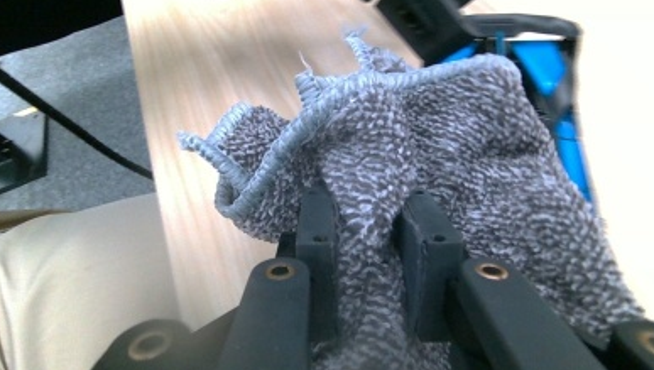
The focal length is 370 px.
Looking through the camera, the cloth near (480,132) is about 9.7 cm away.
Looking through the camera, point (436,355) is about 8.4 cm away.
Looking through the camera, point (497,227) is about 9.1 cm away.
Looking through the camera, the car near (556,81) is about 15.5 cm away.
